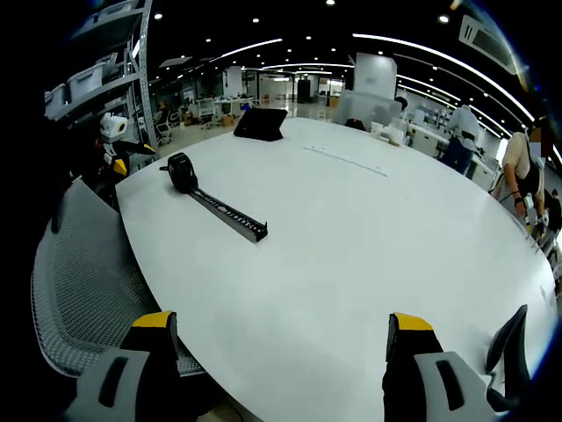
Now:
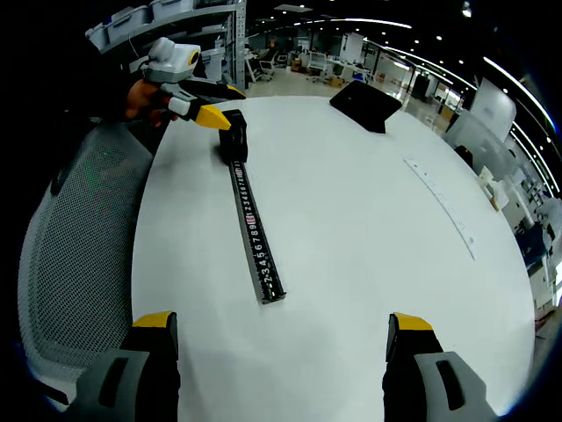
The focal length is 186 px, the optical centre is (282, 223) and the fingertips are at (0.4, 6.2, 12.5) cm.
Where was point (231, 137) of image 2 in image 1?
[179, 174]
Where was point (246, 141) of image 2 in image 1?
[194, 172]
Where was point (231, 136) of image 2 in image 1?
[179, 173]
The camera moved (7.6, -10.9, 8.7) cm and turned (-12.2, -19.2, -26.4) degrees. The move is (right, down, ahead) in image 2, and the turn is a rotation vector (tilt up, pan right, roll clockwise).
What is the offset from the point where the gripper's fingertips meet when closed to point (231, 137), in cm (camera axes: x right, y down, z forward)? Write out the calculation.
In image 1: (179, 174)
Lens distortion: too large to triangulate
Estimated depth ≈ 27.7 cm
Right of the camera ≈ -8.5 cm
Down from the camera ≈ -14.2 cm
Offset = (right, down, depth) − fingertips = (-8.5, -14.2, 27.7) − (0.4, 6.2, 12.5) = (-8.9, -20.4, 15.2) cm
Between the fingers? no
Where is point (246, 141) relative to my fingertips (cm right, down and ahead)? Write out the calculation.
In image 1: (194, 172)
Lens distortion: too large to triangulate
Estimated depth ≈ 29.1 cm
Right of the camera ≈ -6.2 cm
Down from the camera ≈ -14.0 cm
Offset = (right, down, depth) − fingertips = (-6.2, -14.0, 29.1) − (0.4, 6.2, 12.5) = (-6.6, -20.2, 16.6) cm
Between the fingers? no
